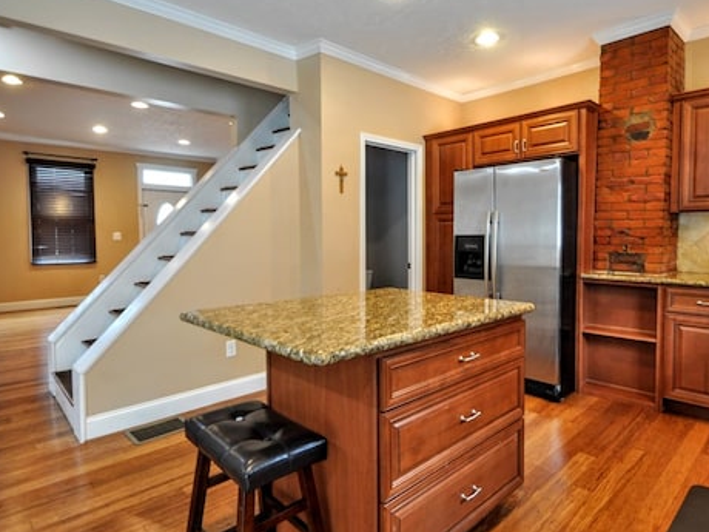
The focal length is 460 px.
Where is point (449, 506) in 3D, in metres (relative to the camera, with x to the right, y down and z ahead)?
(0.36, 0.89, 1.73)

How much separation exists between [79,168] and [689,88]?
27.3 feet

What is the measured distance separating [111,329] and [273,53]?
238 cm

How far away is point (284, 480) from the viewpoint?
1.85m

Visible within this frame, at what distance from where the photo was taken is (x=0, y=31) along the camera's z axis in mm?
3304

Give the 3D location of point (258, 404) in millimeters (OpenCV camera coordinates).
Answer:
(-369, 535, 1826)

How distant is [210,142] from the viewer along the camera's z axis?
7545 millimetres

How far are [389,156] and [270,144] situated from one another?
58.7 inches

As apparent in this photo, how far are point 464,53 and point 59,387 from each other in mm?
4129

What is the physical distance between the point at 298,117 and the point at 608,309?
290 cm

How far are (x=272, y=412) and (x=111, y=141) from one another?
716 cm

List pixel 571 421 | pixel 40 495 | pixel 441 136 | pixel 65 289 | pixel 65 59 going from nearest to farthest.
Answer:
pixel 40 495, pixel 571 421, pixel 65 59, pixel 441 136, pixel 65 289

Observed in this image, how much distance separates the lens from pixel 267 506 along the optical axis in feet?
5.90

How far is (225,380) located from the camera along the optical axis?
3.61 metres

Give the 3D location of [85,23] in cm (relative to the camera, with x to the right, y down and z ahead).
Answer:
(-160, -144, 282)

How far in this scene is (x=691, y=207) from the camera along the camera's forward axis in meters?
3.20

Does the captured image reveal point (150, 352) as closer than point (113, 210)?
Yes

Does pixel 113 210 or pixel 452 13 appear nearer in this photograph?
pixel 452 13

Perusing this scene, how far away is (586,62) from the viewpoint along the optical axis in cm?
401

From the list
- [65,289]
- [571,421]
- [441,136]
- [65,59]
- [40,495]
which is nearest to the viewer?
[40,495]

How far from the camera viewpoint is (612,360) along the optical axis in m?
3.43

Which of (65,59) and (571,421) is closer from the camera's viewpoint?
(571,421)

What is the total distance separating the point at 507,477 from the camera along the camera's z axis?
6.67ft
